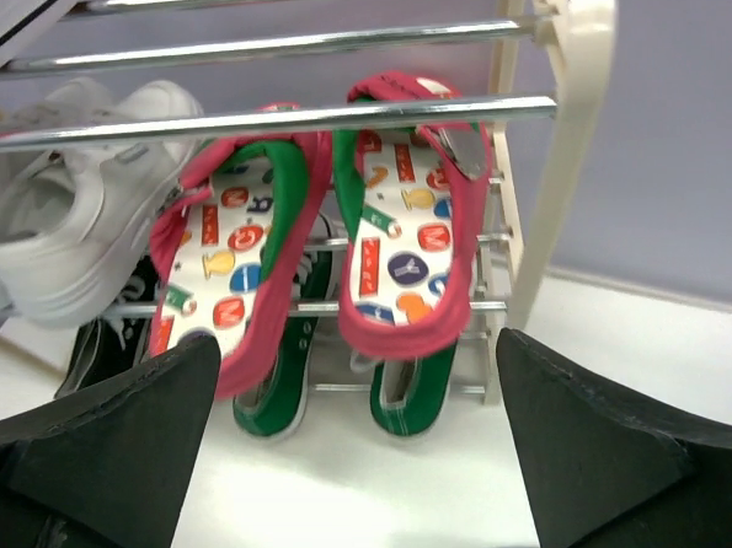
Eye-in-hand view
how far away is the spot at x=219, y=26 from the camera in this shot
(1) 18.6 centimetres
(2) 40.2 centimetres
(2)

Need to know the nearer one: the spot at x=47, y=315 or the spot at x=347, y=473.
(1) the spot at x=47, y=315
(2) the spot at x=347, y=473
(1)

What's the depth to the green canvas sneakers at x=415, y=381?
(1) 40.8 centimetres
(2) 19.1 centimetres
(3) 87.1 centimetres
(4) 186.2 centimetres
(1)

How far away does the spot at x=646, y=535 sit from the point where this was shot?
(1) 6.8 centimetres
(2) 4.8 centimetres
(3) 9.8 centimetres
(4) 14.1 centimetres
(1)

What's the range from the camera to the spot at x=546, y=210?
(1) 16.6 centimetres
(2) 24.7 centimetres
(2)

